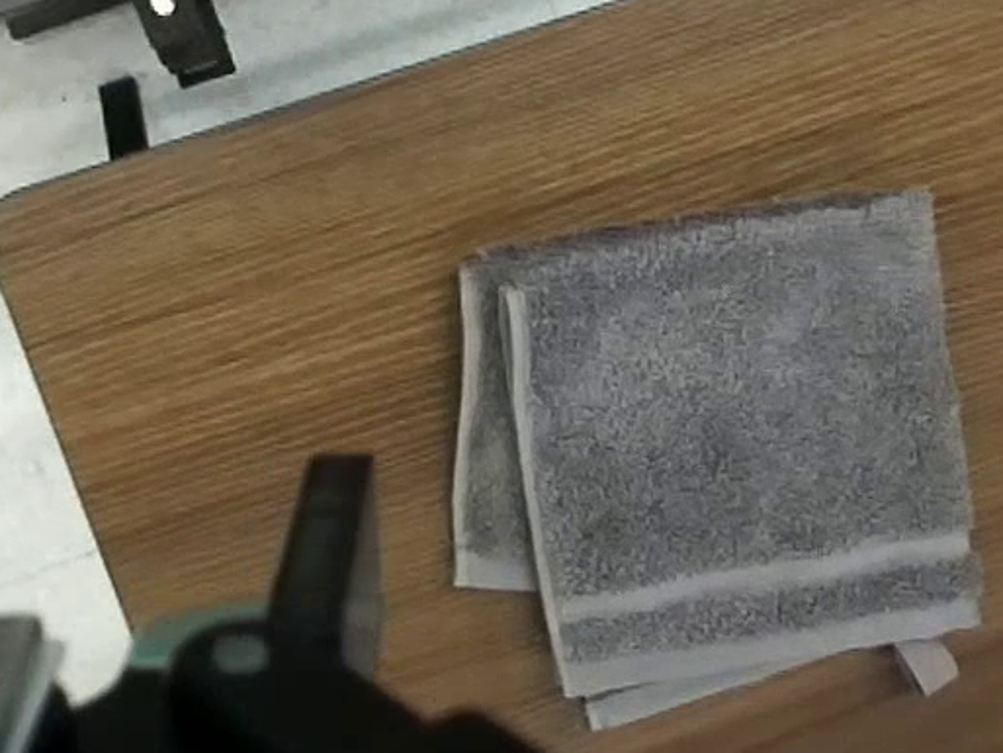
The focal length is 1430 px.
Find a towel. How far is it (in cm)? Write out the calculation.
Location: (736, 442)
Opposite edges: (457, 499), (960, 427)
Size in the image = √((960 − 457)² + (499 − 427)²) = 508 px
Actual size ≈ 20.5 cm
Depth = focal length × actual size ÷ size in the image = 1430 × 20.5 ÷ 508 = 57.7 cm
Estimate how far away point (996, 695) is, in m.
0.613
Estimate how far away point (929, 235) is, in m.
0.562
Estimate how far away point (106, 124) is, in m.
1.159
